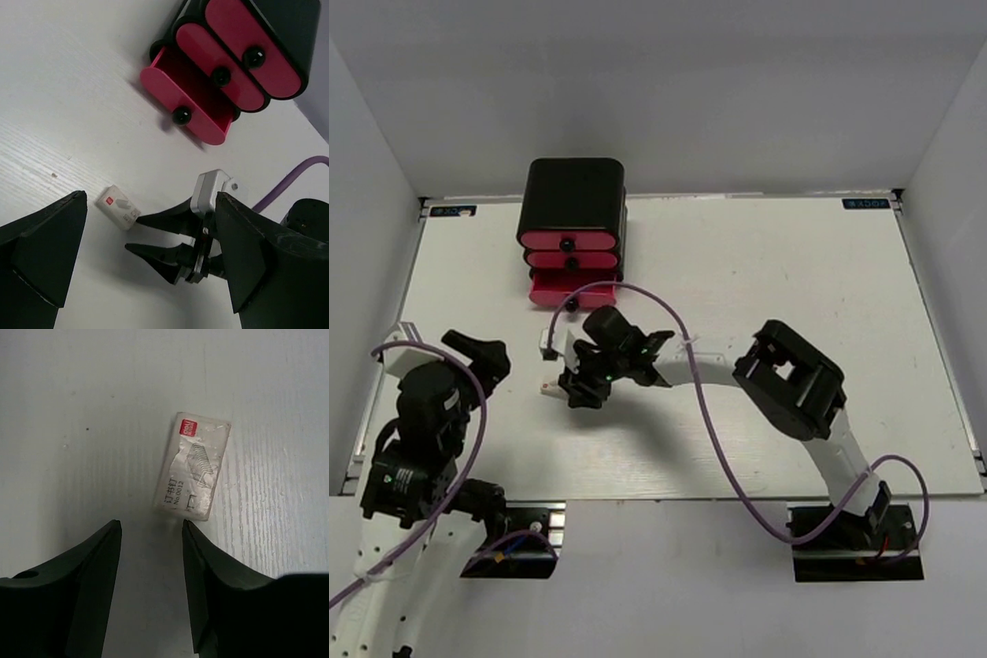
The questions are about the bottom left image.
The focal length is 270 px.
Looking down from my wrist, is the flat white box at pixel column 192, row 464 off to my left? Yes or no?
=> no
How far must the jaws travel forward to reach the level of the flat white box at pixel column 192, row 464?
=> approximately 0.022 m
